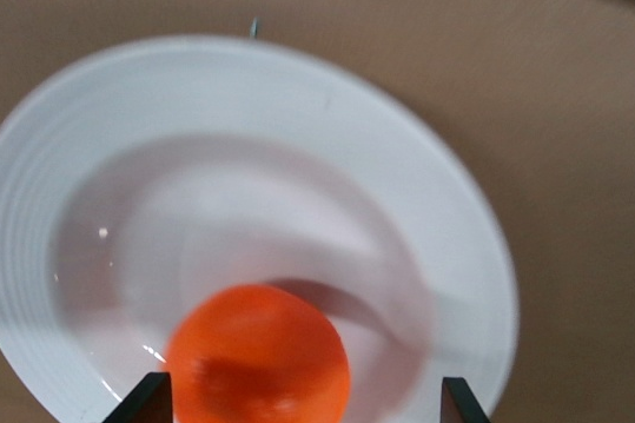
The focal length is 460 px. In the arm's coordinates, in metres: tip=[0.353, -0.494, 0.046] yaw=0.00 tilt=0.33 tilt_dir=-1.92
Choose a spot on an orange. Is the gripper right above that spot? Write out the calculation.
Orange: at (258, 378)
Where the gripper would land: (307, 401)
Error right in the image ~ -0.015 m
Error up in the image ~ 0.015 m
Image right, in the arm's axes = (cos(yaw), sin(yaw)) = (cos(0.00), sin(0.00)) = (1.000, 0.000)
Image up, in the arm's axes = (-sin(yaw), cos(yaw)) = (0.000, 1.000)
Move = error right * image right + error up * image up = -0.015 * (1.000, 0.000) + 0.015 * (0.000, 1.000) = (-0.015, 0.015) m
New position = tip + move = (0.353, -0.494) + (-0.015, 0.015) = (0.338, -0.479) m
Length of the move = sqrt((-0.015)**2 + 0.015**2) = 0.021 m
Lined up (within 0.02 m)? 0.021 >= 0.02, so no
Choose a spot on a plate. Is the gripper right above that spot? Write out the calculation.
Plate: at (250, 140)
Where the gripper would land: (307, 401)
Error right in the image ~ -0.023 m
Error up in the image ~ 0.087 m
Image right, in the arm's axes = (cos(yaw), sin(yaw)) = (cos(0.00), sin(0.00)) = (1.000, 0.000)
Image up, in the arm's axes = (-sin(yaw), cos(yaw)) = (0.000, 1.000)
Move = error right * image right + error up * image up = -0.023 * (1.000, 0.000) + 0.087 * (0.000, 1.000) = (-0.023, 0.087) m
New position = tip + move = (0.353, -0.494) + (-0.023, 0.087) = (0.330, -0.407) m
Length of the move = sqrt((-0.023)**2 + 0.087**2) = 0.090 m
Lined up (within 0.02 m)? 0.090 >= 0.02, so no
